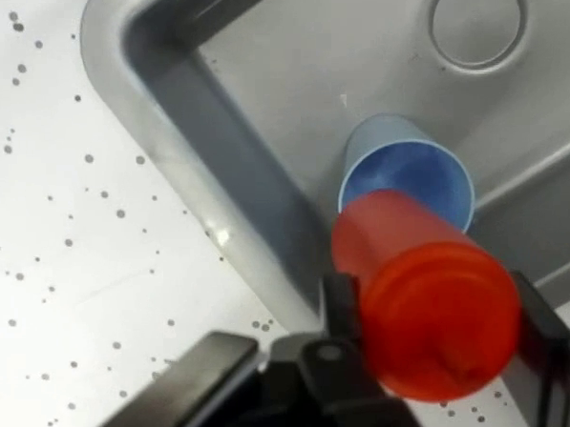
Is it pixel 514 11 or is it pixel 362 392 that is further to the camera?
pixel 514 11

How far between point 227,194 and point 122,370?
0.283ft

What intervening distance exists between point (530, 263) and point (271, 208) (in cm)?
10.3

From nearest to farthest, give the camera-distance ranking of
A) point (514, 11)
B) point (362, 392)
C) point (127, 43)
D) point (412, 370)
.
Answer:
point (362, 392) < point (412, 370) < point (127, 43) < point (514, 11)

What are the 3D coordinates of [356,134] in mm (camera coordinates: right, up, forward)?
(30, 33, 295)

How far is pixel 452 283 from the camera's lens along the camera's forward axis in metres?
0.140

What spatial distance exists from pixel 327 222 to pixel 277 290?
7.1 cm

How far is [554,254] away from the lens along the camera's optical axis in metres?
0.260

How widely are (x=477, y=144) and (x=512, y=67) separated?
3.5 centimetres

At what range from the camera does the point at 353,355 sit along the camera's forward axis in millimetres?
124

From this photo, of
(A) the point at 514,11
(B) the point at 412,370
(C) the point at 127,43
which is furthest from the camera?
(A) the point at 514,11

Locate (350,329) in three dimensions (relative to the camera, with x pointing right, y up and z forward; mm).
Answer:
(13, -23, 137)

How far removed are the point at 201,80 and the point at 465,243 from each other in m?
0.177

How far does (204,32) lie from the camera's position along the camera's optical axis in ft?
0.973

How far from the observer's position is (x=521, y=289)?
0.153 metres

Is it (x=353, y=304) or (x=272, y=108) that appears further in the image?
(x=272, y=108)

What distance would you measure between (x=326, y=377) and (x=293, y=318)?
142mm

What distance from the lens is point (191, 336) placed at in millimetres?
271

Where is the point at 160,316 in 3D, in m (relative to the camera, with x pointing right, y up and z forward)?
(-0.047, -0.040, 0.269)

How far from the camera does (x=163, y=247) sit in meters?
0.259

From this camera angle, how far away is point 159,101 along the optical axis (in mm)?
243

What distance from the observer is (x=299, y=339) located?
0.141 meters
